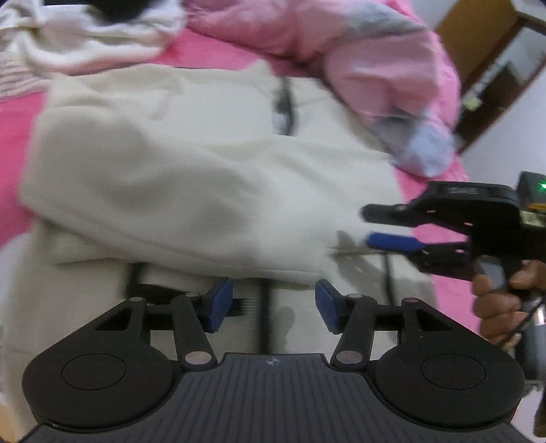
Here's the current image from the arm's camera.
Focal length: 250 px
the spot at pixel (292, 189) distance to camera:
25.8 centimeters
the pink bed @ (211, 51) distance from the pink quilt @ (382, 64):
32.1 centimeters
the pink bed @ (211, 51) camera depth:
40.5 centimeters
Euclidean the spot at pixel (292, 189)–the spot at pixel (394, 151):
28.8 centimeters
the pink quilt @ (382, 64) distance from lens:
31.9 centimeters
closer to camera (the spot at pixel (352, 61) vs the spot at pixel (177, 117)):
the spot at pixel (177, 117)
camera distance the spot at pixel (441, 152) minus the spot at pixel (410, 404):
40.9 centimeters
